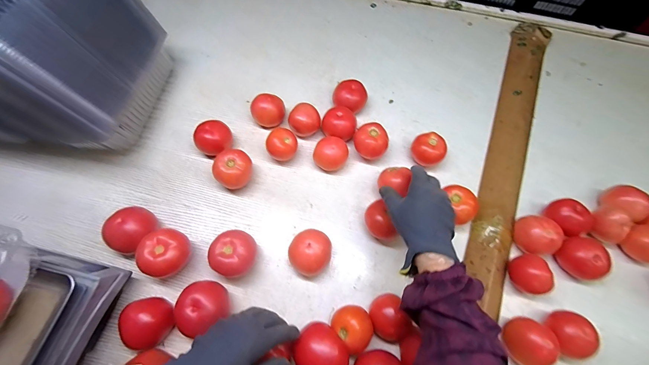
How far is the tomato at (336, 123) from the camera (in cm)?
54.9
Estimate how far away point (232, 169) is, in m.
0.46
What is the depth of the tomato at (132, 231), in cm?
44.9
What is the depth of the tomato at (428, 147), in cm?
53.3
